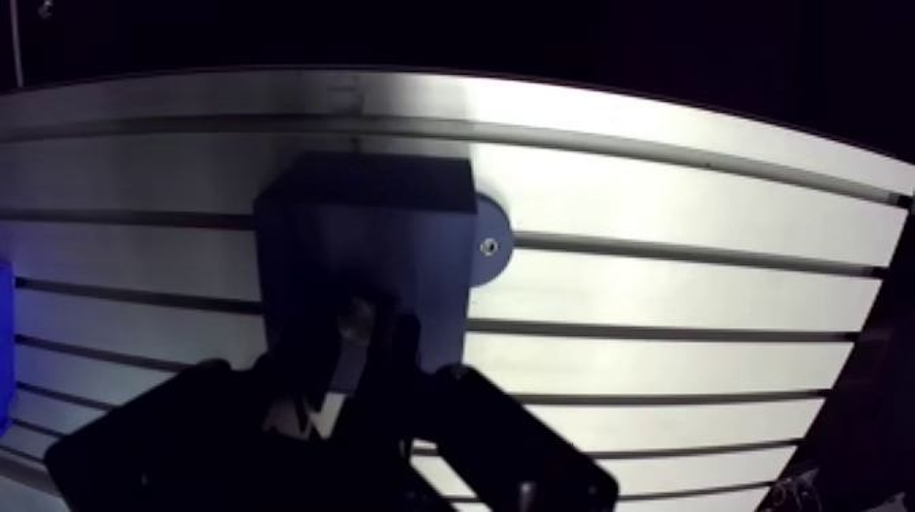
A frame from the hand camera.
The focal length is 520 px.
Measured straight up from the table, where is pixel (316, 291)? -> ~7.2 centimetres
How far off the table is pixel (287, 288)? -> ~7.2 centimetres
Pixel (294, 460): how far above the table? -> ~15.8 centimetres
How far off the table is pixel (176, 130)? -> ~0.0 centimetres
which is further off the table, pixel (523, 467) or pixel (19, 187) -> Pixel (523, 467)
